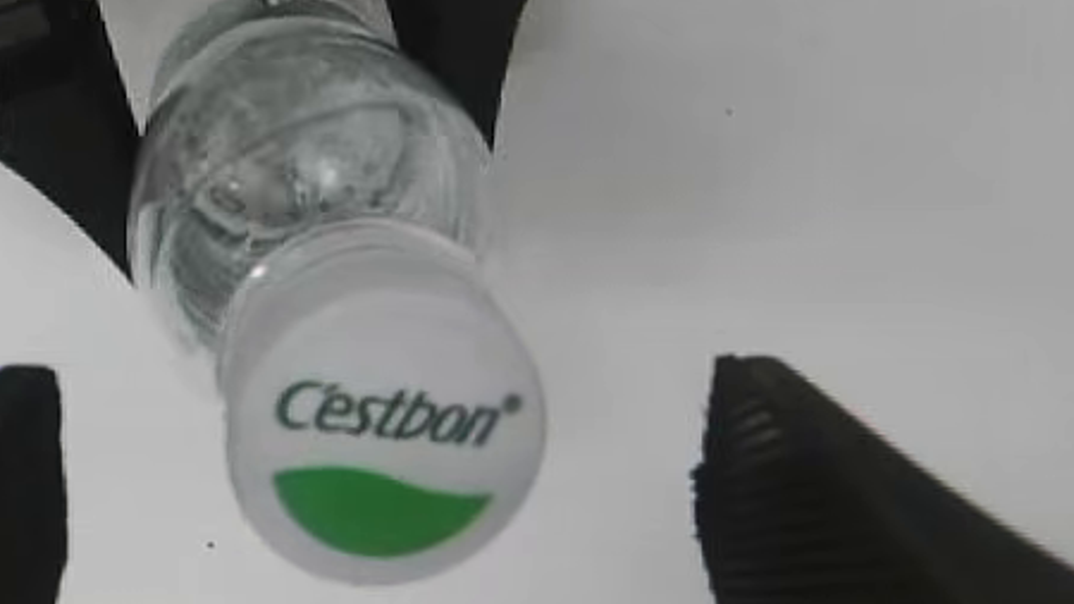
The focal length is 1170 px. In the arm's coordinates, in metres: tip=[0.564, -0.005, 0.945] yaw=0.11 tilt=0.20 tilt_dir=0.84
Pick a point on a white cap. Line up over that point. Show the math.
White cap: pixel (380, 433)
Spot straight below the gripper: (393, 453)
Error right in the image ≈ -0.003 m
Error up in the image ≈ 0.007 m
Image right, in the arm's axes = (cos(yaw), sin(yaw)) = (cos(0.11), sin(0.11)) = (0.994, 0.110)
Image up, in the arm's axes = (-sin(yaw), cos(yaw)) = (-0.110, 0.994)
Move = error right · image right + error up · image up = -0.003 · (0.994, 0.110) + 0.007 · (-0.110, 0.994) = (-0.004, 0.007) m
New position = tip + move = (0.564, -0.005) + (-0.004, 0.007) = (0.560, 0.002) m
Length of the move = √((-0.004)² + 0.007²) = 0.008 m
Lined up before the move (within 0.02 m)? 0.008 < 0.02, so yes
